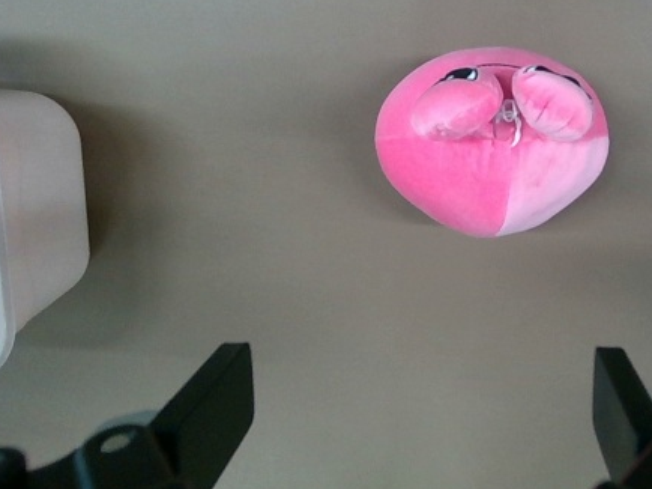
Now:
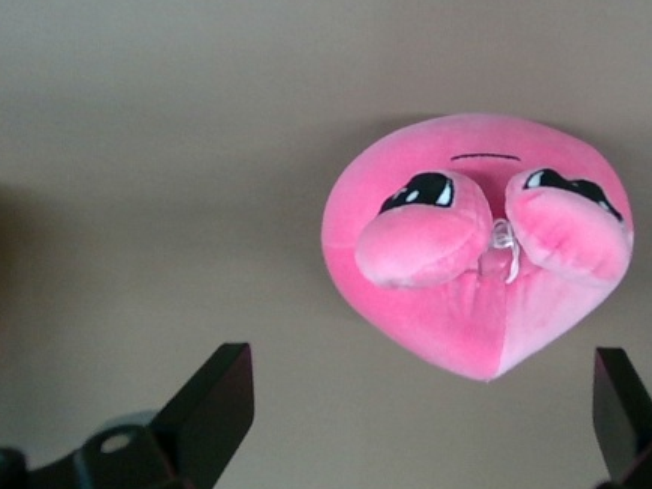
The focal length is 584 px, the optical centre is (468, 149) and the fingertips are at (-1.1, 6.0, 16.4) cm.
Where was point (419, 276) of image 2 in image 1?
[455, 121]
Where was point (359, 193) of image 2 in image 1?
[406, 96]
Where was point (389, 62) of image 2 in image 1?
[426, 14]
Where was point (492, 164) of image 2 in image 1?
[503, 70]
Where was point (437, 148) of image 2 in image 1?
[465, 61]
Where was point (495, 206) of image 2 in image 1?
[504, 89]
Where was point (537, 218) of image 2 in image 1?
[532, 88]
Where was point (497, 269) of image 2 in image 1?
[505, 136]
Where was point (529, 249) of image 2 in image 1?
[527, 112]
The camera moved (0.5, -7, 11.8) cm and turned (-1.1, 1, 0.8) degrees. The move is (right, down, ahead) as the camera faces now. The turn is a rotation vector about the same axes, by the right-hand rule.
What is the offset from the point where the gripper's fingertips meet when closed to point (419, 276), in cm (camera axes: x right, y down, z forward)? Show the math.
Match in image 1: (455, 121)
Lens distortion: small
With the camera's turn undone = (455, 121) rotated by (1.1, -1, -0.8) degrees = (444, 110)
Parallax in y = 110 - 276 = -166 px
Pixels from centre = 110 - 149 = -39 px
Depth = (focal length * move down - pixels from centre * move ahead) / parallax = (584 * (-7) - (-39) * 11.8) / (-166) = (-4088 - (-460.2)) / (-166) = -3627.8 / (-166) = 21.9 cm
Right of the camera = (x - centre x) * depth / focal length = (419 - 468) * 21.9 / 584 = -1.8 cm
Down from the camera = (y - centre y) * depth / focal length = (276 - 149) * 21.9 / 584 = 4.8 cm
From the fingertips = (right, down, depth) - fingertips = (-1.8, 4.8, 21.9) - (-1.1, 6.0, 16.4) = (-0.7, -1.2, 5.5) cm
Would closing now pinch that exact spot? no
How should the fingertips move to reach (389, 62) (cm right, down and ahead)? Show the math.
Match in image 1: (426, 14)
Lens distortion: small
With the camera's turn undone = (426, 14) rotated by (1.1, -1, -0.8) degrees = (414, 3)
Parallax in y = 3 - 62 = -59 px
Pixels from centre = 3 - 149 = -146 px
Depth = (focal length * move down - pixels from centre * move ahead) / parallax = (584 * (-7) - (-146) * 11.8) / (-59) = (-4088 - (-1722.8)) / (-59) = -2365.2 / (-59) = 40.1 cm
Right of the camera = (x - centre x) * depth / focal length = (389 - 468) * 40.1 / 584 = -5.4 cm
Down from the camera = (y - centre y) * depth / focal length = (62 - 149) * 40.1 / 584 = -6.0 cm
From the fingertips = (right, down, depth) - fingertips = (-5.4, -6.0, 40.1) - (-1.1, 6.0, 16.4) = (-4.3, -12.0, 23.7) cm
Would closing now pinch that exact spot? no
